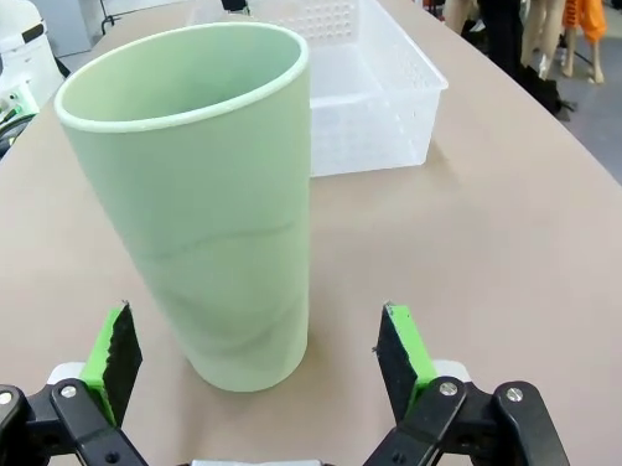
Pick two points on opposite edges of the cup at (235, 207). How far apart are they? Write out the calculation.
Real size: about 7.0 cm
Opposite edges: (103, 207), (307, 207)
Size in pixels = 307 - 103 = 204 px
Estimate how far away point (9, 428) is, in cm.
7.4
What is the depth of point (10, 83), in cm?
83.3
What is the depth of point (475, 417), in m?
0.082
